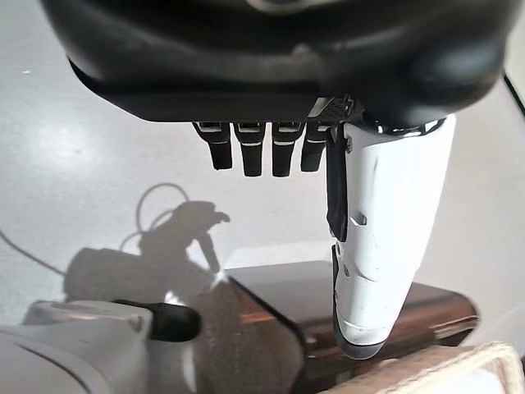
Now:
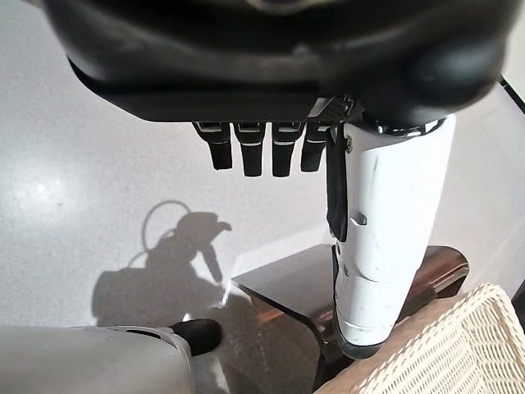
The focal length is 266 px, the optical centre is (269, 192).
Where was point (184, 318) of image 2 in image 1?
[168, 297]
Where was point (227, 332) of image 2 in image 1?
[207, 322]
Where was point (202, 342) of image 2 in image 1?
[180, 325]
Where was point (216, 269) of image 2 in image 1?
[213, 258]
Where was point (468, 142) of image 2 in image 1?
[497, 197]
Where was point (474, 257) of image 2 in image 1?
hidden
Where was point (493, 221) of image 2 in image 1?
[505, 284]
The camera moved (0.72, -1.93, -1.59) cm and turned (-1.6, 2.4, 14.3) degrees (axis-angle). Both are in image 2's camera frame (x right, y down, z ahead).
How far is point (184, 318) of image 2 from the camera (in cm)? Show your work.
In image 1: (168, 297)
Lens distortion: small
Without the rotation = (168, 297) rotated by (1.6, -2.4, -14.3) degrees = (185, 313)
Parallax in y = 313 - 318 = -5 px, too small to triangulate
Depth by eye ≈ 55.0 cm
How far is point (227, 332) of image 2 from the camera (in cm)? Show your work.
In image 1: (207, 322)
Lens distortion: small
Without the rotation = (207, 322) rotated by (1.6, -2.4, -14.3) degrees = (229, 327)
Parallax in y = 327 - 332 = -5 px, too small to triangulate
Depth by eye ≈ 57.0 cm
